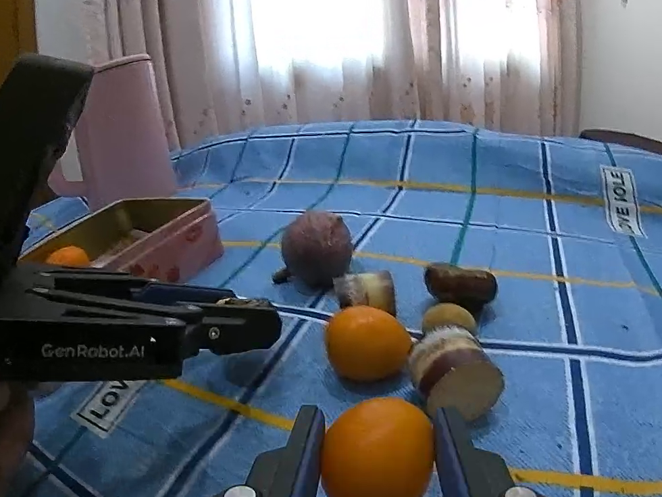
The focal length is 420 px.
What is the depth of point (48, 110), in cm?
8.0
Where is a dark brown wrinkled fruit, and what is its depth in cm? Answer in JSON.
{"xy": [316, 243], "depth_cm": 24.8}
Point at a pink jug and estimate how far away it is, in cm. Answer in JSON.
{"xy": [121, 138], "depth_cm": 43.9}
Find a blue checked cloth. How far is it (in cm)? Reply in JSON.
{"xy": [620, 343], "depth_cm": 19.6}
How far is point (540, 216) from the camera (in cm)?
35.3
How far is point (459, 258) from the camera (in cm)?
29.3
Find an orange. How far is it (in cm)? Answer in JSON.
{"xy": [379, 443], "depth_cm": 10.6}
